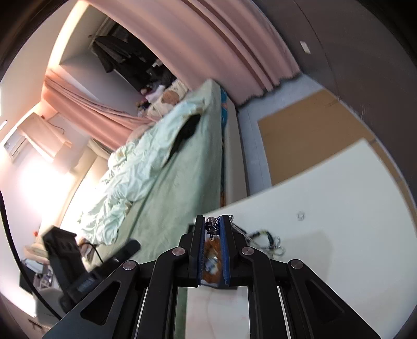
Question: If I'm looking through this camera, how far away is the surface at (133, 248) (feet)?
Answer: approx. 0.6 ft

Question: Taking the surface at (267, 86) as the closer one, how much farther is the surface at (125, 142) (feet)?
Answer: approx. 2.3 ft

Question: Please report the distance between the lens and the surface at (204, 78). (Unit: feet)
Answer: approx. 4.4 ft

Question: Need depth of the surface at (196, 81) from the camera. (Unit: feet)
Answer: approx. 4.5 ft

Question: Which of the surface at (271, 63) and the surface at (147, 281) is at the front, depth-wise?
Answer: the surface at (147, 281)

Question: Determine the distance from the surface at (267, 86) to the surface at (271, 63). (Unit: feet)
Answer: approx. 0.8 ft

